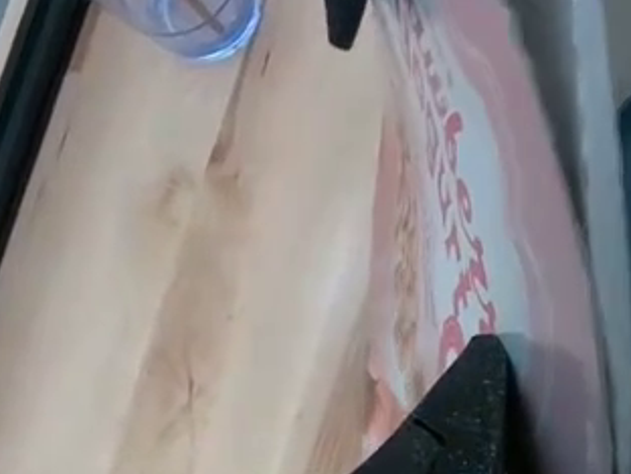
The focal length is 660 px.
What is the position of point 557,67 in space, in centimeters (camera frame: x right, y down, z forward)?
(3.1, -2.2, 8.0)

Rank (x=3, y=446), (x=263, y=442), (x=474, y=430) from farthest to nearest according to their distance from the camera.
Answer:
1. (x=3, y=446)
2. (x=263, y=442)
3. (x=474, y=430)

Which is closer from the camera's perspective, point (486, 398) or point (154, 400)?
point (486, 398)

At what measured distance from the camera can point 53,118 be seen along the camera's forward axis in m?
0.41

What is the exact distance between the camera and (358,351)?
1.155 ft

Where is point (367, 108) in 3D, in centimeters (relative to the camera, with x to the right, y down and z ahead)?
(2.9, -7.1, 36.3)

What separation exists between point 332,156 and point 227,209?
0.07 m

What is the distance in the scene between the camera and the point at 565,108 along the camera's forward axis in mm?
78

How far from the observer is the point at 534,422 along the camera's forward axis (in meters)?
0.08

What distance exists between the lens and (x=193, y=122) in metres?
0.39

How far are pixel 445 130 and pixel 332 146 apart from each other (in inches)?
9.67

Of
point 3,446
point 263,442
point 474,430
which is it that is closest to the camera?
point 474,430

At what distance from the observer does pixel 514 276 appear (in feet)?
0.31

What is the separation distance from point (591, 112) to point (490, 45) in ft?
0.07

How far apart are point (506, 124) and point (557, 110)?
0.01 metres

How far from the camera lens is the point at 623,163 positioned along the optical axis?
0.31 m

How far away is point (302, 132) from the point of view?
371mm

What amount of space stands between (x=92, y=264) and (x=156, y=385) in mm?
77

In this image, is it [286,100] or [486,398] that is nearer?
[486,398]

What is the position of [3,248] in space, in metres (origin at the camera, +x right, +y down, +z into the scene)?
(-0.169, 0.007, 0.405)

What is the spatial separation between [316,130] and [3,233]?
0.18 m

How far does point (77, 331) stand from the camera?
1.288ft

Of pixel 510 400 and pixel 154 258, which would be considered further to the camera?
pixel 154 258
